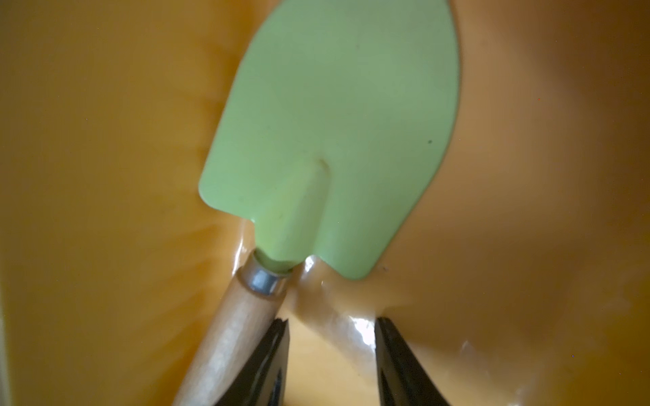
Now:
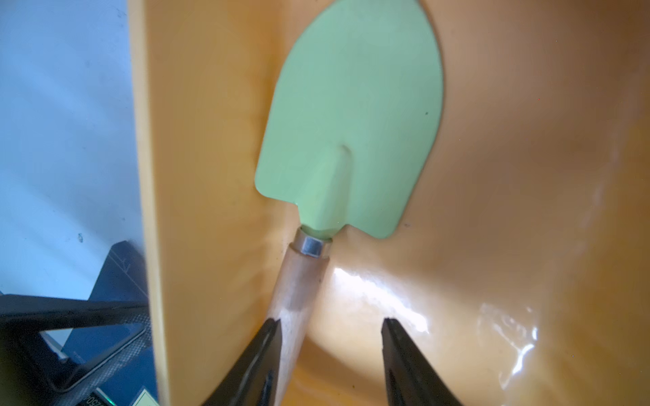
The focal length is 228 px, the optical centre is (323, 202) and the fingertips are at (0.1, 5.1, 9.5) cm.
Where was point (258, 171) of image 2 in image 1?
[205, 173]
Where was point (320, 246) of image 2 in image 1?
[275, 282]
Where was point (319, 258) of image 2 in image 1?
[271, 296]
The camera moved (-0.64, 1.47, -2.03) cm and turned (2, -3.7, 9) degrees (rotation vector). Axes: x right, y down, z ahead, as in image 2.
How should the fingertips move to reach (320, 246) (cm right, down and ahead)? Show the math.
In image 1: (275, 282)
Lens distortion: small
Without the rotation = (275, 282) rotated by (-2, 3.7, -9) degrees = (303, 296)
Parallax in y = 296 - 246 = 50 px
Pixels from centre = 296 - 202 = 94 px
Depth = (focal length · move down - pixels from centre · move ahead) / parallax = (228 · 1.47 - 94 · (-2.03)) / 50 = (335.16 - (-190.82)) / 50 = 525.98 / 50 = 10.5 cm
Right of the camera = (x - centre x) · depth / focal length = (320 - 323) · 10.5 / 228 = -0.1 cm
Down from the camera = (y - centre y) · depth / focal length = (246 - 202) · 10.5 / 228 = 2.0 cm
Offset = (right, down, depth) - fingertips = (-0.1, 2.0, 10.5) - (0.1, 5.1, 9.5) = (-0.2, -3.1, 1.0) cm
Between the fingers? no
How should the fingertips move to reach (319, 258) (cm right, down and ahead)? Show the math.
In image 1: (271, 296)
Lens distortion: small
Without the rotation = (271, 296) rotated by (-2, 3.7, -9) degrees = (301, 310)
Parallax in y = 310 - 258 = 52 px
Pixels from centre = 310 - 202 = 108 px
Depth = (focal length · move down - pixels from centre · move ahead) / parallax = (228 · 1.47 - 108 · (-2.03)) / 52 = (335.16 - (-219.24)) / 52 = 554.4 / 52 = 10.7 cm
Right of the camera = (x - centre x) · depth / focal length = (319 - 323) · 10.7 / 228 = -0.2 cm
Down from the camera = (y - centre y) · depth / focal length = (258 - 202) · 10.7 / 228 = 2.6 cm
Offset = (right, down, depth) - fingertips = (-0.2, 2.6, 10.7) - (0.1, 5.1, 9.5) = (-0.3, -2.5, 1.2) cm
Between the fingers? no
